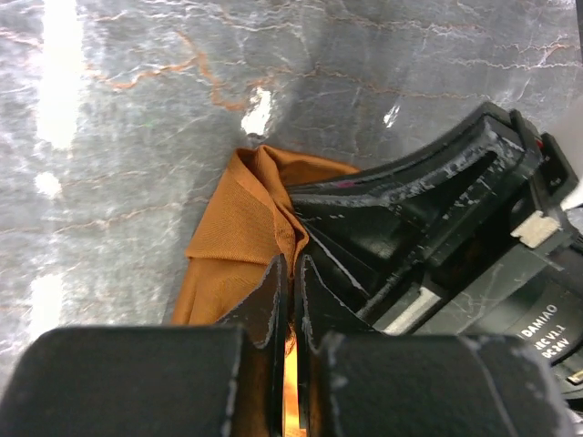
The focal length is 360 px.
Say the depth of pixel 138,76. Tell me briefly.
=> Pixel 138,76 has a depth from the camera of 5.9 inches.
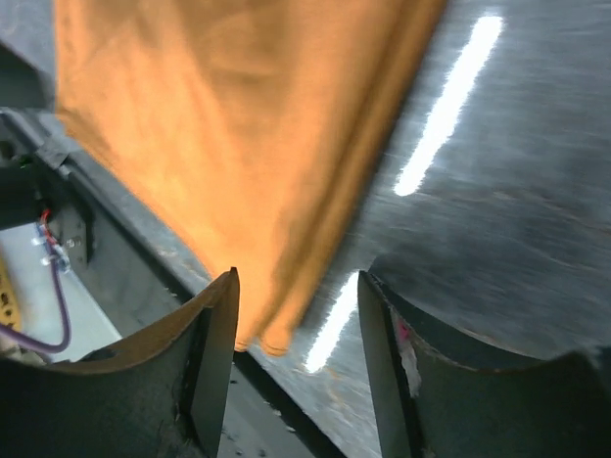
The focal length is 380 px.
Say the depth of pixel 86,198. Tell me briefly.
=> Pixel 86,198 has a depth from the camera of 12.8 inches.
